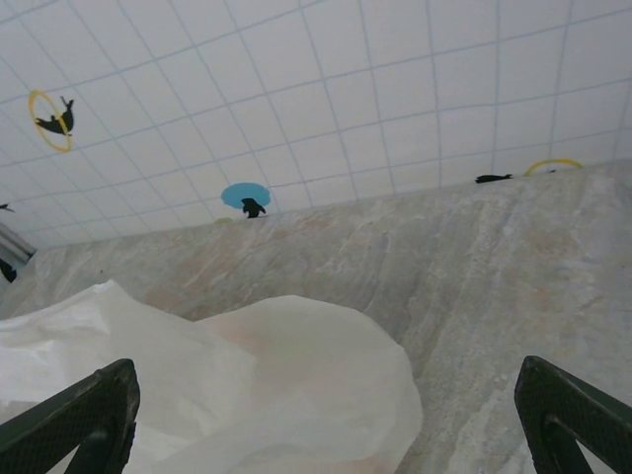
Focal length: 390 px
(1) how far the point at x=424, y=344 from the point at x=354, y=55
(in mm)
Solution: 344 mm
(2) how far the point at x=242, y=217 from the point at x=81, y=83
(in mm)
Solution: 313 mm
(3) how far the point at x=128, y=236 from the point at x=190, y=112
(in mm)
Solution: 328 mm
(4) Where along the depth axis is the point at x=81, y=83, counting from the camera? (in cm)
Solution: 53.4 cm
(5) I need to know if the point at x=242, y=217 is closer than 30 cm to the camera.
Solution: nope
